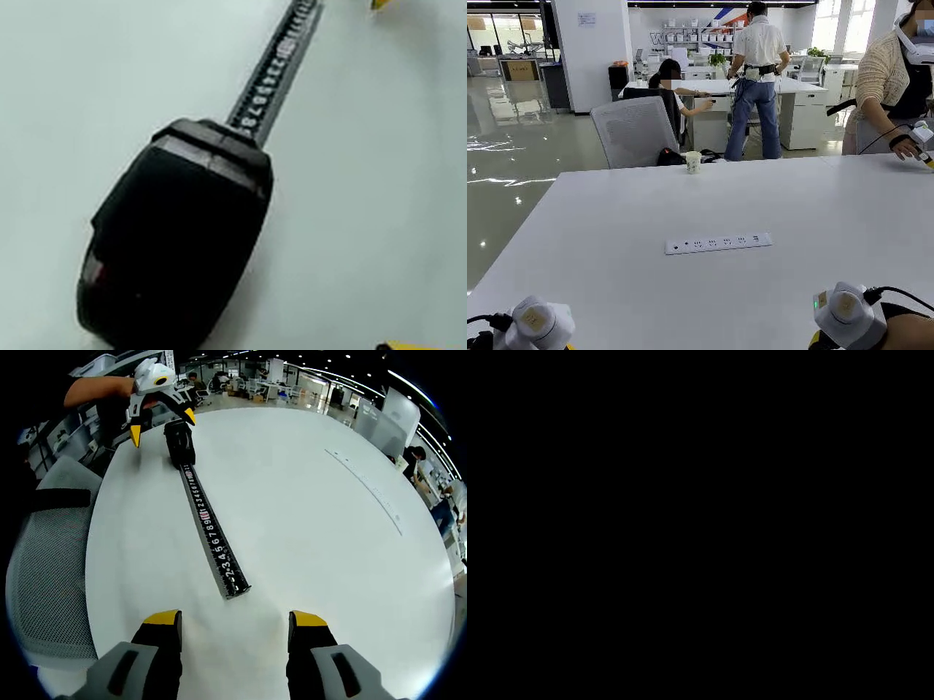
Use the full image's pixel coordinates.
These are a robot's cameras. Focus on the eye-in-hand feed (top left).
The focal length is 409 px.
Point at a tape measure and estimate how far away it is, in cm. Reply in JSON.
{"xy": [176, 239], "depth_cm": 10.7}
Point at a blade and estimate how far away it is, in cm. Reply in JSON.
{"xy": [279, 60], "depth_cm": 26.8}
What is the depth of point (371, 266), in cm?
20.2
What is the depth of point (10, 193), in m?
0.198
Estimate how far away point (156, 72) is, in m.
0.259
